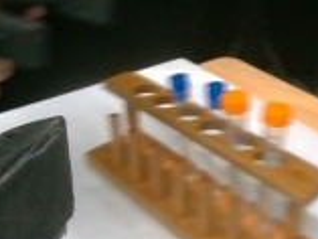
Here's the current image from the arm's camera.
1. How far would I have to move to get from point <154, 104> to the wooden rack at pixel <209, 193> in a straight line in metres? Round it.
0.11 m
2. How far would I have to move to get from point <116, 219> to point <284, 87> in a straight line in metres? Round it.
0.35 m
3. How far would I have to move to get from point <159, 41> to point <171, 8> in a straight line in metres? Round it.
0.11 m
4. How far would I have to move to get from point <177, 104> to point <35, 45> in a straight line in metres? Round it.
0.17 m
5. which is nearer, the wooden rack at pixel <209, 193> or point <116, 219>
the wooden rack at pixel <209, 193>
6. Tell me how far into the scene point <35, 45> sits, measured from the camera. Give it in metres. Round it.
0.24 m
7. Can you tell how far point <154, 104> is from the camera in metres? Round it.
0.40 m
